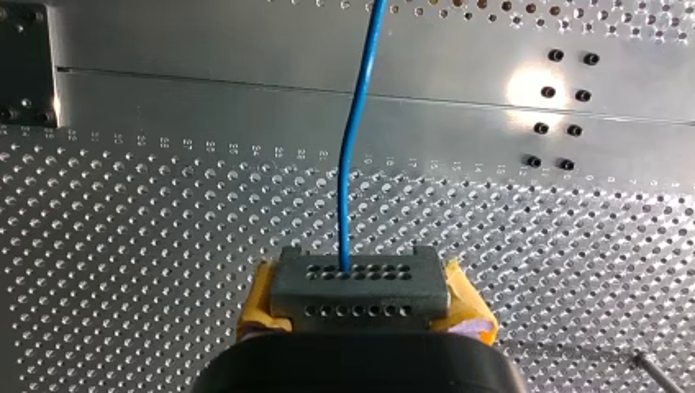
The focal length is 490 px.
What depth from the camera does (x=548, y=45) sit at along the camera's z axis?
16.17 inches

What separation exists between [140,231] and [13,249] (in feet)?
0.40

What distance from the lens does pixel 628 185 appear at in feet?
1.47

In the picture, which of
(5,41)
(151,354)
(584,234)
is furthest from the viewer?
(151,354)

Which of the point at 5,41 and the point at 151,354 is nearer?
the point at 5,41

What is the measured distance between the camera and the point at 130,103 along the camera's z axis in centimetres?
42.4

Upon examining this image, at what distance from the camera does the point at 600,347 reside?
1.644 feet

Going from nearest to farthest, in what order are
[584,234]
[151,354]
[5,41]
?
[5,41], [584,234], [151,354]

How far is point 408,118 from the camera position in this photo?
16.89 inches

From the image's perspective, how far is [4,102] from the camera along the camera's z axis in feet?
1.38

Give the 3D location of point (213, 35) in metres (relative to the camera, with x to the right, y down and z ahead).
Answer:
(-0.112, -0.144, 0.407)

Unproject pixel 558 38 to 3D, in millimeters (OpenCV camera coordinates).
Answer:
(172, -142, 409)

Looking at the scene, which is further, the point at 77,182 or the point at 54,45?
the point at 77,182

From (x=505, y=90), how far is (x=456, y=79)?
0.143 feet

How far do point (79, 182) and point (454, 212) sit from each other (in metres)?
0.34

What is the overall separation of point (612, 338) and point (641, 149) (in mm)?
191

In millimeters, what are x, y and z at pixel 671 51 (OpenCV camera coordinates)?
(268, -133, 412)

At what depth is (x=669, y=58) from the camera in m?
0.41

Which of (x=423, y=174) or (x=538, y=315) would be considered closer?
(x=423, y=174)

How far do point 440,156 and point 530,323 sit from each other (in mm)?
195

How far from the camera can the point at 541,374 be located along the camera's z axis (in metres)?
0.51

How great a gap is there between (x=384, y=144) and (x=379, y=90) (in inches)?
1.84

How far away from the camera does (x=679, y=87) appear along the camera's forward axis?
1.383 ft
